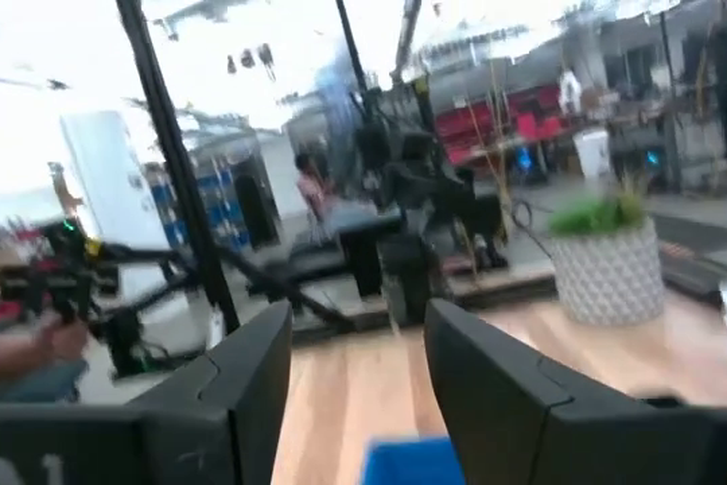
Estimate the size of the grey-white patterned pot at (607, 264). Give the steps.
Actual span ≈ 12.5 cm
Opposite edges: (602, 236), (616, 323)
Span in the image = √((616 - 602)² + (323 - 236)²) = 88 px
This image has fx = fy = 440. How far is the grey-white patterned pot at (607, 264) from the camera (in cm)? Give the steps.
Depth = focal length × actual span / span in the image = 440 × 12.5 / 88 = 62.5 cm
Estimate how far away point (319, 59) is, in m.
3.226
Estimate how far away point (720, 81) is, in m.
3.143
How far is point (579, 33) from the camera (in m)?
3.141
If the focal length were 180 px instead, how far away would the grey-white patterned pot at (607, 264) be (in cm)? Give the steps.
Depth = focal length × actual span / span in the image = 180 × 12.5 / 88 = 25.6 cm
